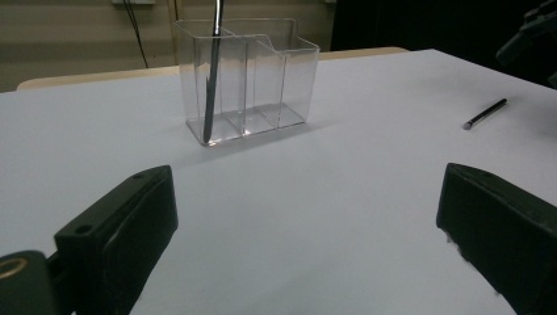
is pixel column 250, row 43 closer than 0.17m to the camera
no
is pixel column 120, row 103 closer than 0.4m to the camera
yes
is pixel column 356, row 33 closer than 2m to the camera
yes
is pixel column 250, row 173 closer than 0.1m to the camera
no
